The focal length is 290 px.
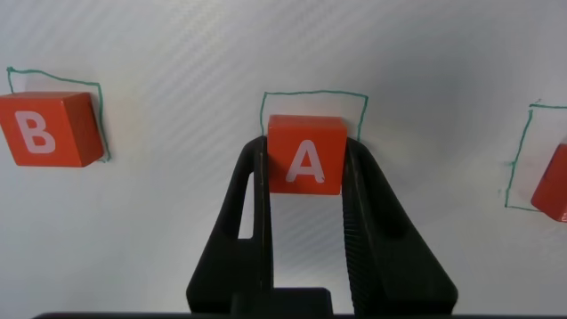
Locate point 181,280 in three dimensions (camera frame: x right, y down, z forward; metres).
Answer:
(-0.057, 0.067, 0.159)

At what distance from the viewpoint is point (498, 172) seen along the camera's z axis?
0.415ft

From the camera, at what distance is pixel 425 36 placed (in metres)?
0.107

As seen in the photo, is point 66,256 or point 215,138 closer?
point 215,138

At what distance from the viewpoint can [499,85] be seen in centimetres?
11.2

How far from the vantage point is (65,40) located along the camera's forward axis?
0.112m

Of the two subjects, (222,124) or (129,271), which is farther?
(129,271)

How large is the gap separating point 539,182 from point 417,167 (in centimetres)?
5.4

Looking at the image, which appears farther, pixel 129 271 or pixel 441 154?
pixel 129 271

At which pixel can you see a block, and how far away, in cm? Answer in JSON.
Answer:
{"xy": [305, 154], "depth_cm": 10.8}

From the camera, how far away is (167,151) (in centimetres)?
12.9

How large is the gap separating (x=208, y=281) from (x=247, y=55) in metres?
0.082

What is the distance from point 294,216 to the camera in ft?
0.459

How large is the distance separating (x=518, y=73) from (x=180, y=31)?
0.131 m

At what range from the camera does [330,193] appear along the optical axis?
4.48 inches

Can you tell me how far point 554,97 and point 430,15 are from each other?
0.198 ft

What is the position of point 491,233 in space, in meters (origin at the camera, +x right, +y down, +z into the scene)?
(0.100, 0.035, 0.139)

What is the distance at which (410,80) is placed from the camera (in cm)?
11.3
